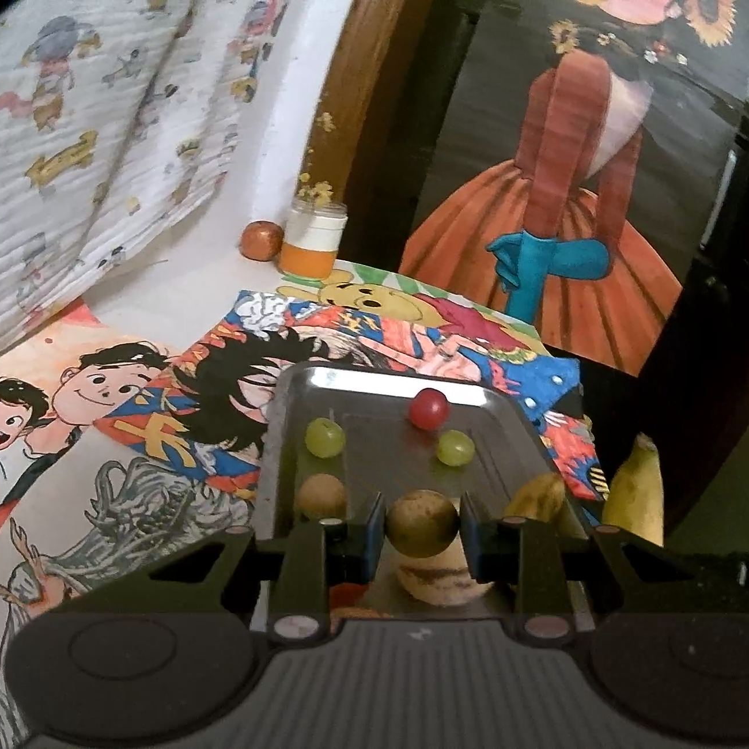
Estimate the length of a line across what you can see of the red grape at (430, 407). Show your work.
Physical size ≈ 3.2 cm
Edges: (413, 425), (443, 395)
Size in the image = √((443 - 413)² + (425 - 395)²) = 42 px
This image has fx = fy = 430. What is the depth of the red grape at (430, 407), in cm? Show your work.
Depth = focal length · physical size / size in the image = 430 · 3.2 / 42 = 32.8 cm
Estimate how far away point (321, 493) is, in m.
0.214
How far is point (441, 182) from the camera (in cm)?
75.9
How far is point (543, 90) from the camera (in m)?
0.640
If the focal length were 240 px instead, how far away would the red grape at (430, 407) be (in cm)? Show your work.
Depth = focal length · physical size / size in the image = 240 · 3.2 / 42 = 18.3 cm
